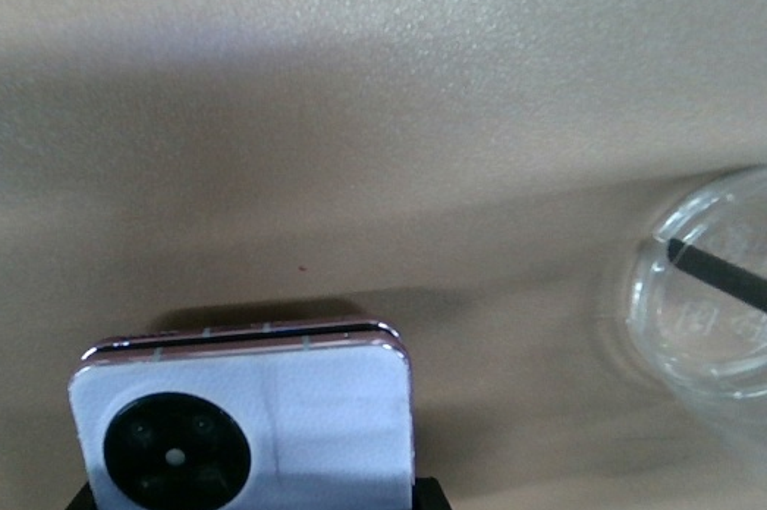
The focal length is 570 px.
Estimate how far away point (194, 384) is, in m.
0.124
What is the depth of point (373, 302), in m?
0.148
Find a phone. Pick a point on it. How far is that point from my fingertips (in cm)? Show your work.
Where the fingertips would meet: at (263, 494), depth ~ 16.4 cm
Phone: at (247, 462), depth ~ 13.0 cm
Ahead = object depth - fingertip depth = 13.0 - 16.4 = -3.4 cm
Right of the fingertips ~ -0.2 cm
Down from the fingertips ~ -2.0 cm
Distance = sqrt(ahead**2 + right**2 + down**2) = sqrt((-3.4)**2 + (-0.2)**2 + (-2.0)**2) = 3.9 cm
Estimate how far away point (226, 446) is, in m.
0.128
